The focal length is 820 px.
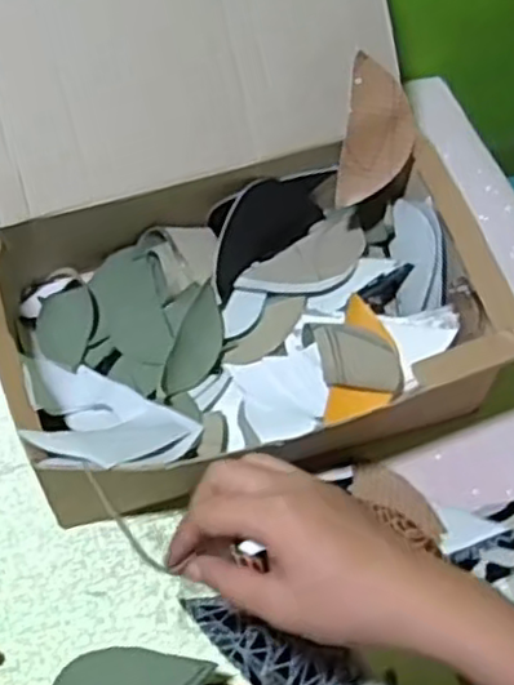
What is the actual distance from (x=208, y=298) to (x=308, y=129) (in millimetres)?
145

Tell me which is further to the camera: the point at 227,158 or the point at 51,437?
the point at 227,158

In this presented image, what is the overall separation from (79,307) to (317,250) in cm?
19.2

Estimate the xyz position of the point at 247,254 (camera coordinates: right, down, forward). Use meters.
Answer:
(-0.008, -0.069, 0.639)

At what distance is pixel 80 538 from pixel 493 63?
572 millimetres

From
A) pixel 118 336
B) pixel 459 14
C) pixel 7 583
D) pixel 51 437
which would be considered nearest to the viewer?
pixel 51 437

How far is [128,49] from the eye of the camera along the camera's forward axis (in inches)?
22.31

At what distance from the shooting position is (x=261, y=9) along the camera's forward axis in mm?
579

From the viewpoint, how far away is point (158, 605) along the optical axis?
546mm

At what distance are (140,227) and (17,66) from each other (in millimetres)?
160

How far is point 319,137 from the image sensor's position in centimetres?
60.7

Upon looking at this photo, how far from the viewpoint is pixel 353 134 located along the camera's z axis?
0.612 m

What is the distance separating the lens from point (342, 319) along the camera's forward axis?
61.8cm

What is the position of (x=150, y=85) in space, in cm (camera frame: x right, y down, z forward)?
(-7.7, -18.5, 57.6)

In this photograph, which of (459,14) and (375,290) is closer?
(375,290)

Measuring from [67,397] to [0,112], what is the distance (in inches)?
8.07

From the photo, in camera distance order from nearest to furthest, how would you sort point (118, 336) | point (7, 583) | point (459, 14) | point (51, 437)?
point (51, 437) → point (7, 583) → point (118, 336) → point (459, 14)

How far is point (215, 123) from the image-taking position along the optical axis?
591mm

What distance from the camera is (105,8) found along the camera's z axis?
555 millimetres

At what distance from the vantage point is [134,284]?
0.637 meters

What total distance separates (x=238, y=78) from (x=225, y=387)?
0.224 meters

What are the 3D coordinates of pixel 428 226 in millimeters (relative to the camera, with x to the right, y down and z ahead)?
(125, -87, 622)

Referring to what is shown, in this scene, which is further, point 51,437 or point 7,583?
point 7,583
